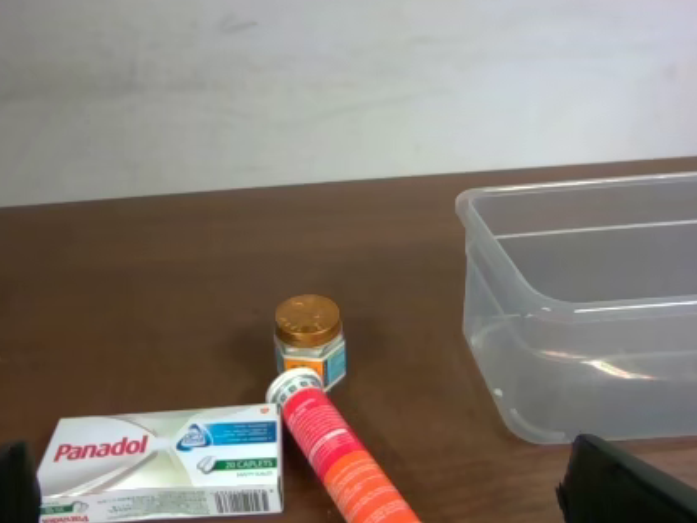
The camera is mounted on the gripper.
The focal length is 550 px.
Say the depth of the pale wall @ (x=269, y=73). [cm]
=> 56.5 centimetres.
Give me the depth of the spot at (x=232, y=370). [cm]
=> 35.7 centimetres.
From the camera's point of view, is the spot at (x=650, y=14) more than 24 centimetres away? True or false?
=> True.
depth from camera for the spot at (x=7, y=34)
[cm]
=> 51.6 centimetres.
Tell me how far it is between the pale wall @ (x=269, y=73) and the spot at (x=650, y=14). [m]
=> 0.392 metres.
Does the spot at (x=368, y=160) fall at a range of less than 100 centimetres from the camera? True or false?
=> True.
